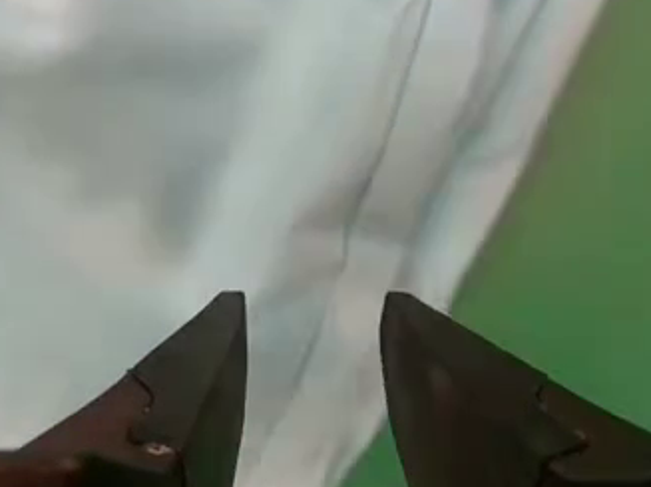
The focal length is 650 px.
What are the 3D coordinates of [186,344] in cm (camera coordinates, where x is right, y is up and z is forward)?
(-1.8, -1.3, 8.1)

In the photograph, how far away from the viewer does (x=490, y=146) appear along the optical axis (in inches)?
5.42

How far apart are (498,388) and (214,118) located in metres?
0.082

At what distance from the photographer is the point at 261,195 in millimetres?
134

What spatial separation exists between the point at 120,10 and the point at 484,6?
0.233 ft

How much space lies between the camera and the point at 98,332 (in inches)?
5.69

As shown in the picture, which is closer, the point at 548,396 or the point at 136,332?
the point at 548,396

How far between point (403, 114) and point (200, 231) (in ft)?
0.160

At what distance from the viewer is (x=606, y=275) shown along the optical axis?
15.9 centimetres

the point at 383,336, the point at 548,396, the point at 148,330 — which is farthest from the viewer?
the point at 148,330

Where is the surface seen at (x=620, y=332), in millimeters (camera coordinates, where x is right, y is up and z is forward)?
(66, -20, 158)

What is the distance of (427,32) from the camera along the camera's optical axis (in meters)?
0.126

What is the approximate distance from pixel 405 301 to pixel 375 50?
53 mm

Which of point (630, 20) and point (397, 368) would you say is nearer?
point (397, 368)

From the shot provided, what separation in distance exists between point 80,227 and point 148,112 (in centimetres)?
3.2

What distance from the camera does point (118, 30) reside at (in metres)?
0.123

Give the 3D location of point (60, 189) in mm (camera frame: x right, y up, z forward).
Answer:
(-59, 12, 137)

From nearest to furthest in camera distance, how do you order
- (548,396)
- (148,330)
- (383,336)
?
(548,396) < (383,336) < (148,330)

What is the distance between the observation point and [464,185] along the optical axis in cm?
13.9

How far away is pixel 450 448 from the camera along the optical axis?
0.260ft

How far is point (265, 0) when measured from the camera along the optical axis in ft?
0.416

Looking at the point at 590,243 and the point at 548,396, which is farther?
the point at 590,243
